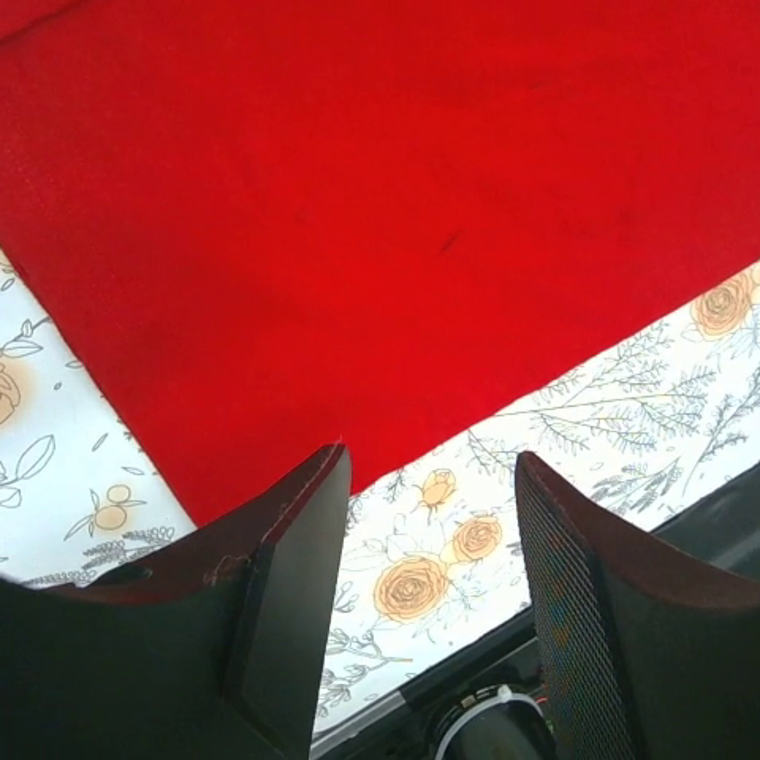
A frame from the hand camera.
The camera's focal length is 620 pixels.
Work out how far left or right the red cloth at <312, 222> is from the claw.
left by 4.4 centimetres
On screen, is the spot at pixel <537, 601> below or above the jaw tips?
below
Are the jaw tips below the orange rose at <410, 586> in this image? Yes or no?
no
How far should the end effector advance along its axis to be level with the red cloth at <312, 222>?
11.5 centimetres
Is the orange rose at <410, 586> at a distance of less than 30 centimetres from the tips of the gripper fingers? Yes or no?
yes
